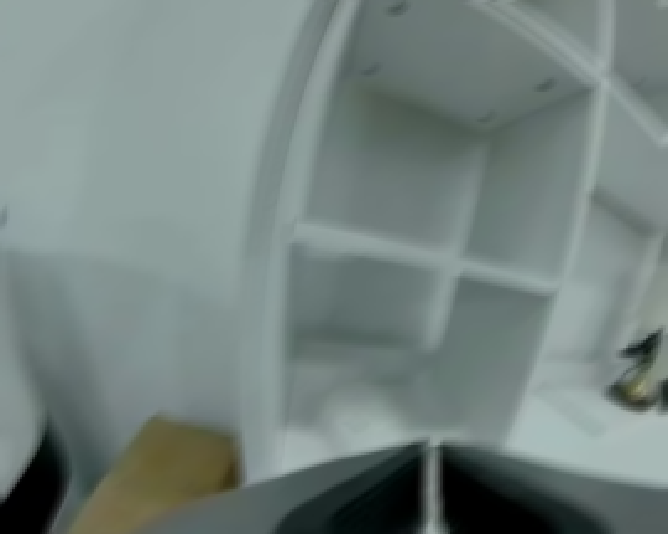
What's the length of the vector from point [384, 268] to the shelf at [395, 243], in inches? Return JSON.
{"value_in": 11.0}

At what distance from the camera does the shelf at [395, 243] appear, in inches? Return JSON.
{"value_in": 8.2}

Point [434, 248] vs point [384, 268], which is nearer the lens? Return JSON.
{"value": "point [434, 248]"}

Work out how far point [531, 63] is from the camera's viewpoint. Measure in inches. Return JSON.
{"value_in": 8.5}

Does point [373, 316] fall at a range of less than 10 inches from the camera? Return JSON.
{"value": false}

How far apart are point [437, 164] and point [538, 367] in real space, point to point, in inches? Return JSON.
{"value_in": 14.3}

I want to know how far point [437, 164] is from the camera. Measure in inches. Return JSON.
{"value_in": 17.4}

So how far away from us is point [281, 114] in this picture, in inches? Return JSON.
{"value_in": 7.5}

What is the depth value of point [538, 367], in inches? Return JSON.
{"value_in": 8.9}

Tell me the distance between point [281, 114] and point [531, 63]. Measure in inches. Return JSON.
{"value_in": 10.3}

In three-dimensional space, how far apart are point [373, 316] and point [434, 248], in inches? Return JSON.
{"value_in": 11.8}

